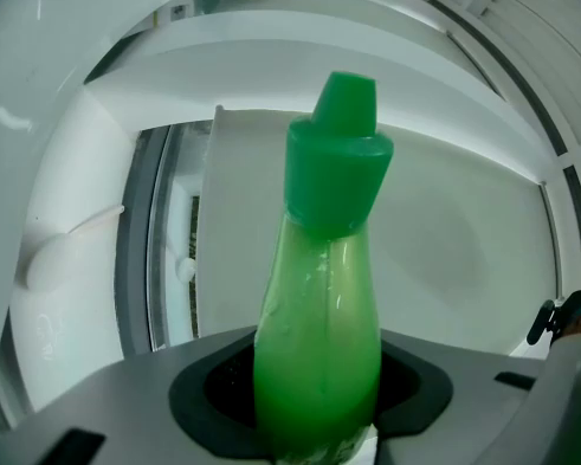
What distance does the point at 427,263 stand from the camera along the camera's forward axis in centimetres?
19.6

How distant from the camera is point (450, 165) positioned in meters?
0.228

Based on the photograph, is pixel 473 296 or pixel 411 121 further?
pixel 411 121

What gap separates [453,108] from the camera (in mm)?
258

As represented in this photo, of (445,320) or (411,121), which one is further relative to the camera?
(411,121)

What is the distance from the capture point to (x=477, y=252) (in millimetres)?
192

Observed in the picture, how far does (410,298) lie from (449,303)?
71 millimetres

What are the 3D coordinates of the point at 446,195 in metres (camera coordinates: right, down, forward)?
(0.240, -0.061, 0.215)

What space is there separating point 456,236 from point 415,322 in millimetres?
143

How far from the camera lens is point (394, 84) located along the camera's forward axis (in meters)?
0.263

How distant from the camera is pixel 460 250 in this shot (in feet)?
0.641

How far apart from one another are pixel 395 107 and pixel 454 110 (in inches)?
6.99

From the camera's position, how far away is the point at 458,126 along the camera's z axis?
0.811 feet

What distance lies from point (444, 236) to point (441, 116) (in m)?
0.262

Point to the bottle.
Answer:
(318, 331)

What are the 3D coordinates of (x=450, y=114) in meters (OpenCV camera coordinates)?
(0.330, -0.261, 0.253)

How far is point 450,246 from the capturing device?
198 millimetres

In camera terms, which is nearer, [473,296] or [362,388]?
[362,388]
